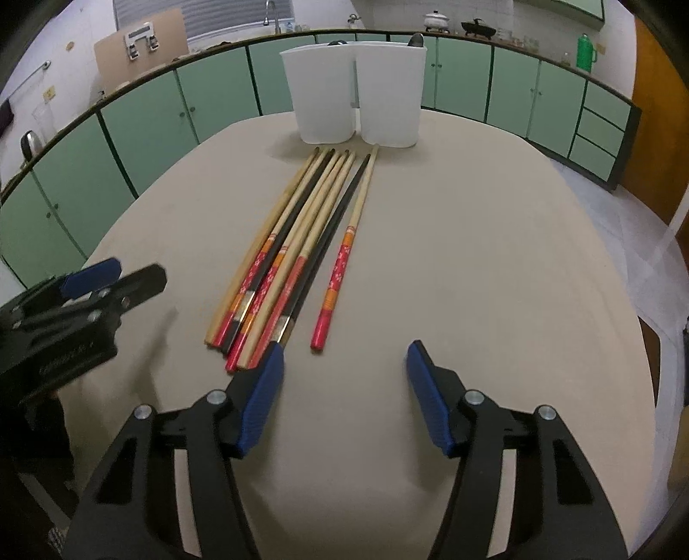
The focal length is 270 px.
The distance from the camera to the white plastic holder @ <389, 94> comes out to 215 mm.
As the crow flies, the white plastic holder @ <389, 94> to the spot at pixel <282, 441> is 293 mm.
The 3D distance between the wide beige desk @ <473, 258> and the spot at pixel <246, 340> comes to 146 mm.
